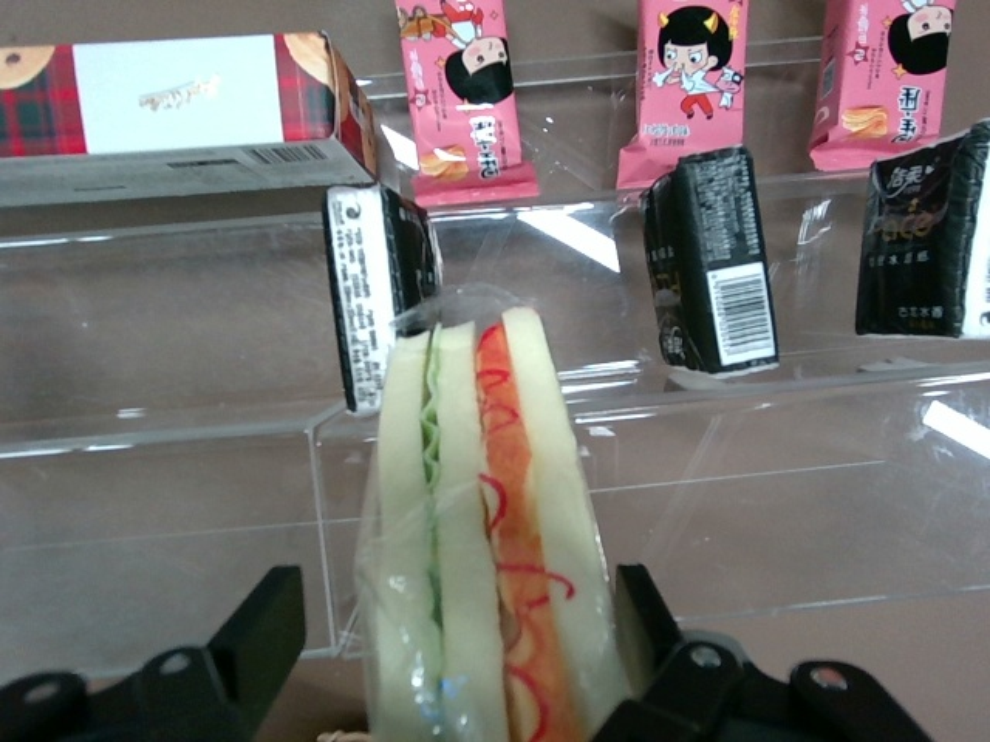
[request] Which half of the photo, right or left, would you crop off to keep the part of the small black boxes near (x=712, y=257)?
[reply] left
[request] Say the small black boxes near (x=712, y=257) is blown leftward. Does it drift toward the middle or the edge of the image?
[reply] the middle
